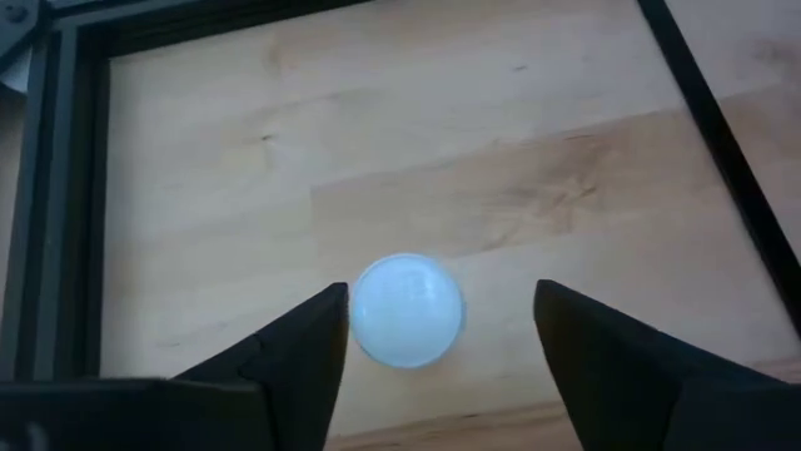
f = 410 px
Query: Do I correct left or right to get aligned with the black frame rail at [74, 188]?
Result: Left
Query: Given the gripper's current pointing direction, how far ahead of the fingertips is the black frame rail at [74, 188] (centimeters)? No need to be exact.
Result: Around 6cm
